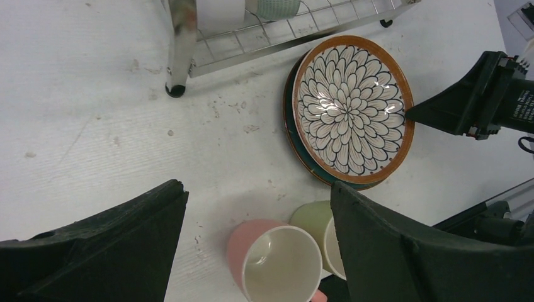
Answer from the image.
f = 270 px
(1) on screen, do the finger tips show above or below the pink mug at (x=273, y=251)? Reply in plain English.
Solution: In the frame, the finger tips are above the pink mug at (x=273, y=251).
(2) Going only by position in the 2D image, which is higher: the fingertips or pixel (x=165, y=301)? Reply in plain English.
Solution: In the 2D image, the fingertips appear higher than pixel (x=165, y=301).
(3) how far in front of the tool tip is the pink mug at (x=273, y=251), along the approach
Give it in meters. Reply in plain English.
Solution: Depth-wise, along the approach, the pink mug at (x=273, y=251) lies in front of the fingers by 0.039 m.
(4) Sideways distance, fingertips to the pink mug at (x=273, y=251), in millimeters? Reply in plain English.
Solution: The lateral shift required before the jaws line up with the pink mug at (x=273, y=251) is 15 mm to the right.
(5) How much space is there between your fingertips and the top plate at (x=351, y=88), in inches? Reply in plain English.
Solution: The Euclidean distance from the gripper fingertips to the top plate at (x=351, y=88) is 12.1 in.
